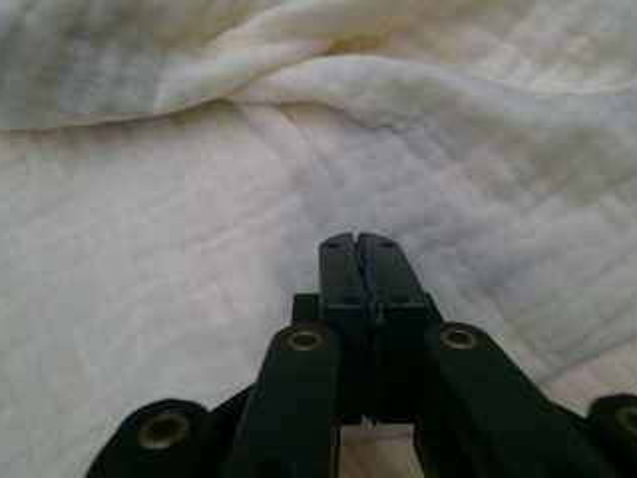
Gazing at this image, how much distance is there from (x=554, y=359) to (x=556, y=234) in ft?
0.108

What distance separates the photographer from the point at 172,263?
122mm

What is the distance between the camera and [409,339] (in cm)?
7.3

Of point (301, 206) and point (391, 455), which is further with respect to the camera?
point (301, 206)

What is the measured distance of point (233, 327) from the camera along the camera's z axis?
0.374 ft

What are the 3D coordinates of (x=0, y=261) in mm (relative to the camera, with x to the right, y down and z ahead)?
(-94, 7, 127)

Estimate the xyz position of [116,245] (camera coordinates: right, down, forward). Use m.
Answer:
(-0.059, 0.002, 0.126)

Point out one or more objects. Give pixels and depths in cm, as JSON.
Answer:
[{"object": "cloth", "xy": [198, 247], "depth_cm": 12.3}]

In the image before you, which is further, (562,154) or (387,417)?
(562,154)

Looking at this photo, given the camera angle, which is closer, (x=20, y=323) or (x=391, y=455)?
(x=391, y=455)

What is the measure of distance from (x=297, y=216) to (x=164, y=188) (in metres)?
0.042

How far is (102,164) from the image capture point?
13.6 cm

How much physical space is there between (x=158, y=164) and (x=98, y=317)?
1.91 inches

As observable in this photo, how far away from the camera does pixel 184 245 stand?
0.124m

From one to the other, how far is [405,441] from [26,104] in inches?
5.08

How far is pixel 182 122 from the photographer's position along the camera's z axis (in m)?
0.139

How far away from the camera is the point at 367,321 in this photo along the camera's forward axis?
76 mm

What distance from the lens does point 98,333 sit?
117mm
